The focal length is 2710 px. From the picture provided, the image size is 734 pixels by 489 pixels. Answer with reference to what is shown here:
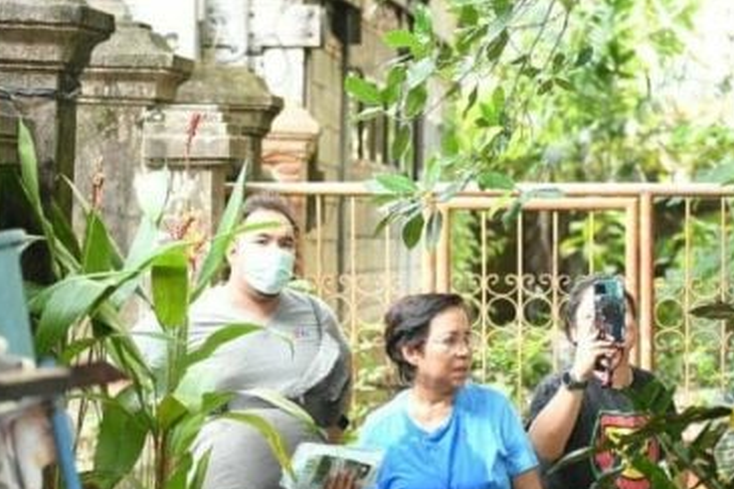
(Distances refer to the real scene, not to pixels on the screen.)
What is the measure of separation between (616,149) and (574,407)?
16040 millimetres

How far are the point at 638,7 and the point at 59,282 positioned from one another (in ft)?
70.4

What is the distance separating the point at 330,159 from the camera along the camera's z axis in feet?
81.7

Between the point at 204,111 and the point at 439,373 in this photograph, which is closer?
the point at 439,373

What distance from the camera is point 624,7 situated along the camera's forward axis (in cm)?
2737

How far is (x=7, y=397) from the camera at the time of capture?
4683mm

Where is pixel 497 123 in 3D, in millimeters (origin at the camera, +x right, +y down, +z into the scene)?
(446, -412, 9266)

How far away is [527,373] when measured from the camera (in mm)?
15083

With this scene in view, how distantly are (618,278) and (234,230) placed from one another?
178cm

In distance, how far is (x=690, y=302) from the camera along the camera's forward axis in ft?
46.8

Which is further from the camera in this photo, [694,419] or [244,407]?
[244,407]

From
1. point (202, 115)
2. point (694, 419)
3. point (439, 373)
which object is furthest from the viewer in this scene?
point (202, 115)

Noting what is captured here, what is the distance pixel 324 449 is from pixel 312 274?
5.79 meters

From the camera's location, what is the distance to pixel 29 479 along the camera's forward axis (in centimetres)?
542

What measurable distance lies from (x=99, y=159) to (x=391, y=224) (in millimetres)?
3272

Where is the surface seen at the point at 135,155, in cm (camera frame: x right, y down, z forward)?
(-111, -42, 1307)

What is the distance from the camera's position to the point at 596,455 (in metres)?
8.90

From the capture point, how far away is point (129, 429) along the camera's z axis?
9042 millimetres

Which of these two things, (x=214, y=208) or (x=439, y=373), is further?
(x=214, y=208)

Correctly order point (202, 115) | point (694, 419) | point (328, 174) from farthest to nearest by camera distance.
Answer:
1. point (328, 174)
2. point (202, 115)
3. point (694, 419)

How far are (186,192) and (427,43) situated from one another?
5.02 m

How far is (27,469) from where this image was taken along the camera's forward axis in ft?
17.8

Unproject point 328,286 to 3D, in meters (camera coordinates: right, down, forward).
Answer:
(-0.21, 0.23, 14.60)
